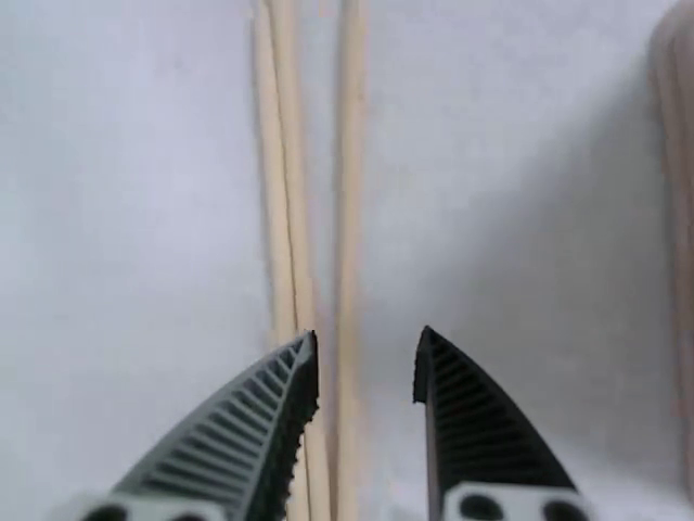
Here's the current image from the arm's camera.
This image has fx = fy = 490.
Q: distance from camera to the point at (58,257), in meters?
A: 0.163 meters.
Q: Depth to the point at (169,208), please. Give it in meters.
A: 0.158 meters.
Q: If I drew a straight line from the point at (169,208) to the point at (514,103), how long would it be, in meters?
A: 0.109 meters.
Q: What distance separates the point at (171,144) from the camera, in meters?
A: 0.154 meters.
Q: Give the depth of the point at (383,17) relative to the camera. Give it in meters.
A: 0.139 meters.
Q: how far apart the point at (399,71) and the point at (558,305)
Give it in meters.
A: 0.083 meters.
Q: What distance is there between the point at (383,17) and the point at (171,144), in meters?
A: 0.074 meters.
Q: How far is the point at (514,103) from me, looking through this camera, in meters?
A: 0.140 meters.
